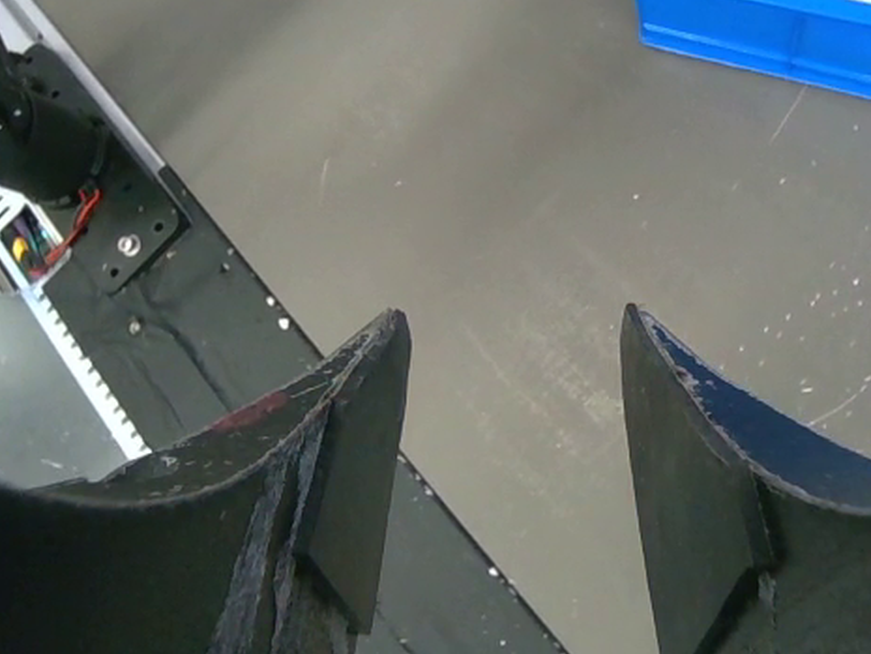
Q1. Determine whether the bin at x=834, y=30 lies to the left or right of the gripper fingers in image coordinates.
A: right
B: left
A1. A

Q2. Can you tell me whether moving the gripper 90 millimeters forward would bring its fingertips beyond the bin at x=834, y=30?
A: Yes
B: No
A2. B

